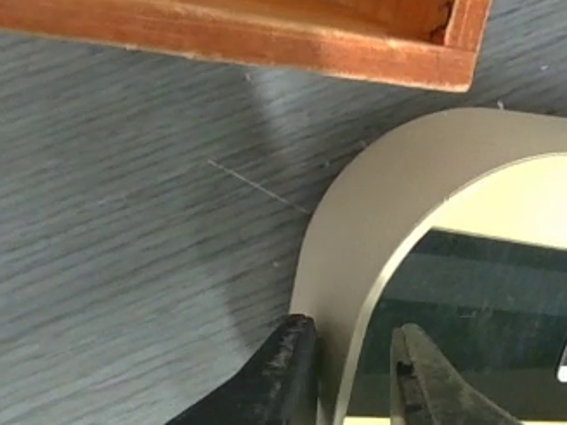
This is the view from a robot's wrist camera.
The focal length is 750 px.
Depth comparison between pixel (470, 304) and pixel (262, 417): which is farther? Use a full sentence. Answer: Between pixel (470, 304) and pixel (262, 417), the object deeper in the scene is pixel (470, 304).
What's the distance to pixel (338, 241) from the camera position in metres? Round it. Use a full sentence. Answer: From the viewpoint of this photo, pixel (338, 241) is 0.15 m away.
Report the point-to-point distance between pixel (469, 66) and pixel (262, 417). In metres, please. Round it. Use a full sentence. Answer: Between pixel (469, 66) and pixel (262, 417), the distance is 0.06 m.
